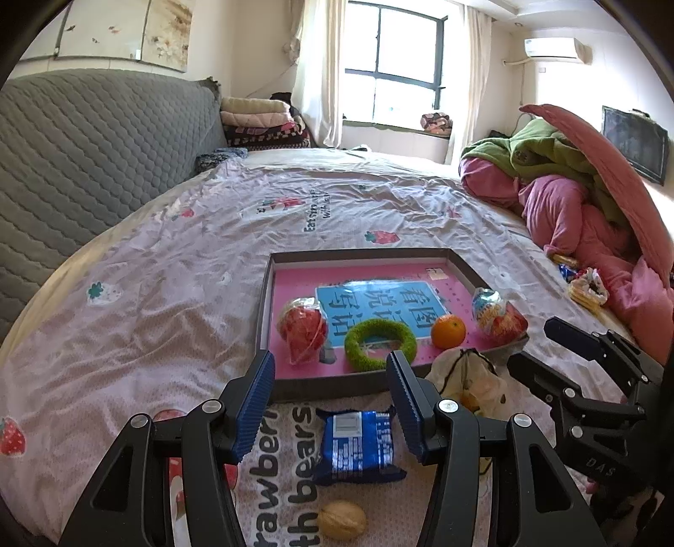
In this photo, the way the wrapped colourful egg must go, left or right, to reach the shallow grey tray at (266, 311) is left.
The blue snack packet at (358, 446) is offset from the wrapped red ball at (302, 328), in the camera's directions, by 46 millimetres right, 77 millimetres down and 74 millimetres back.
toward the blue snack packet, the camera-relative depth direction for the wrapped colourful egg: closer
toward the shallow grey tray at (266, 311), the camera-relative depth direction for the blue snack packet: farther
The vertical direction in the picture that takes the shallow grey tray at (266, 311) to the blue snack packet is down.
